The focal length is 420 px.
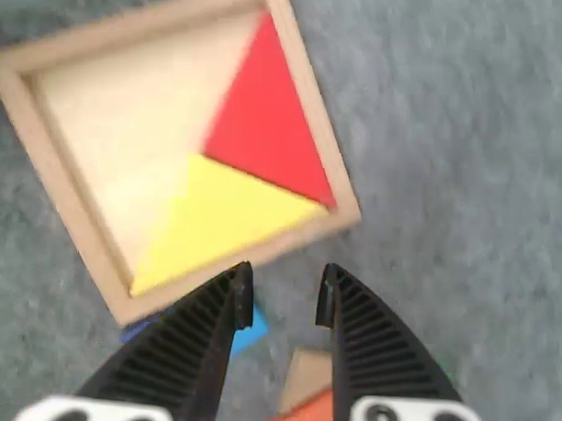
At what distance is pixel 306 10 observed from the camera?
191 millimetres

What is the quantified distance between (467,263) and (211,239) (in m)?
0.140

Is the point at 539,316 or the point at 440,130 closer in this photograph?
the point at 440,130

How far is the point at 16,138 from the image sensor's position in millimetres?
169

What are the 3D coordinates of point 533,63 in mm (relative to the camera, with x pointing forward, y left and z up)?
(223, -134, 78)

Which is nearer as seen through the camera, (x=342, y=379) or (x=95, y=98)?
(x=342, y=379)

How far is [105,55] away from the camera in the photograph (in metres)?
0.172

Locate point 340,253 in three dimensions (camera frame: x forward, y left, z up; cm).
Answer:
(21.2, -3.0, -2.2)

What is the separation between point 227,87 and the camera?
186 millimetres

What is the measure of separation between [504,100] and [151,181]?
184 mm

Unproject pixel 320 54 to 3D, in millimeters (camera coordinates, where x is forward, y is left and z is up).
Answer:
(195, -18, 73)

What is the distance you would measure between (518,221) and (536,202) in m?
0.015

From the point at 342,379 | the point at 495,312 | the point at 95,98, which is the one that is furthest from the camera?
the point at 495,312

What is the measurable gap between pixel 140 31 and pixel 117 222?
0.082 meters

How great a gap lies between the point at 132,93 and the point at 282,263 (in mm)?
104

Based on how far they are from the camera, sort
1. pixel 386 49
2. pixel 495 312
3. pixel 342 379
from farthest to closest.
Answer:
pixel 495 312, pixel 386 49, pixel 342 379

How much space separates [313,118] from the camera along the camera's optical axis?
19.3cm

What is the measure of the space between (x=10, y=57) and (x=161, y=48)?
0.058 m

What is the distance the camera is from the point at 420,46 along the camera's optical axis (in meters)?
0.207

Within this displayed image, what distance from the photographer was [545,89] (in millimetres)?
227

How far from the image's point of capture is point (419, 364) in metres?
0.088

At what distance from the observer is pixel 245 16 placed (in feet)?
0.601

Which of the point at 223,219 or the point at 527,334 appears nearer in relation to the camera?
the point at 223,219
